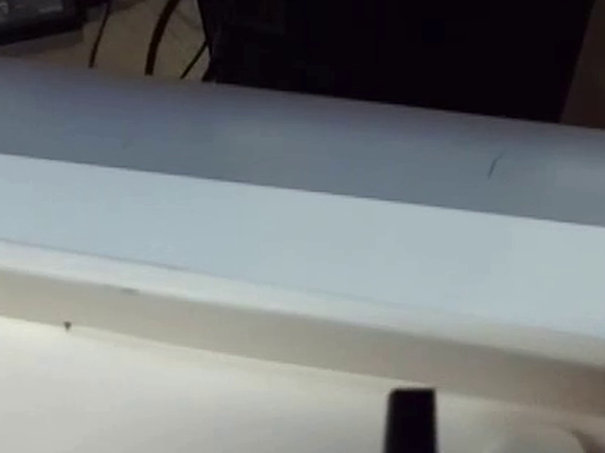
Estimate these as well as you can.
**Question:** Does the camera see the surface at (19,93) at a greater distance than the surface at (2,300)?
**Answer:** Yes.

**Question:** the surface at (64,153) further from lens than the surface at (363,329)
**Answer:** Yes.

**Question:** From the camera's point of view, which is nearer: the surface at (272,303) or the surface at (20,133)?
**Answer:** The surface at (272,303).

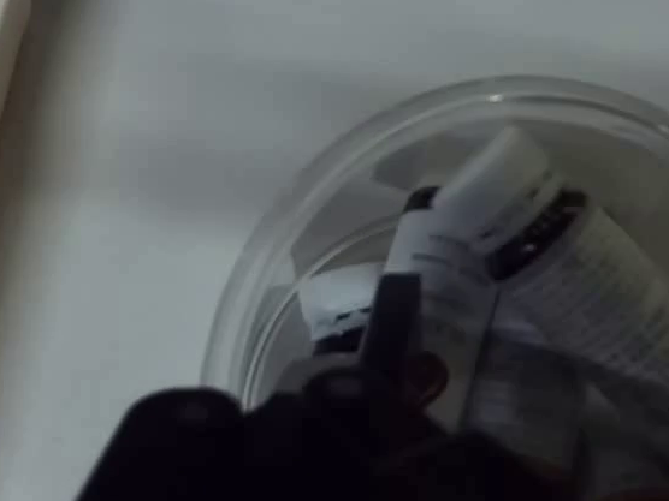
**Question:** Does the camera see the surface at (147,147) at a greater distance than the surface at (622,333)?
**Answer:** Yes.

**Question:** the surface at (378,101) further from lens than the surface at (440,232)
**Answer:** Yes.

**Question:** From the camera's point of view, which is nearer: the surface at (455,233) or the surface at (40,406)?
**Answer:** The surface at (455,233).

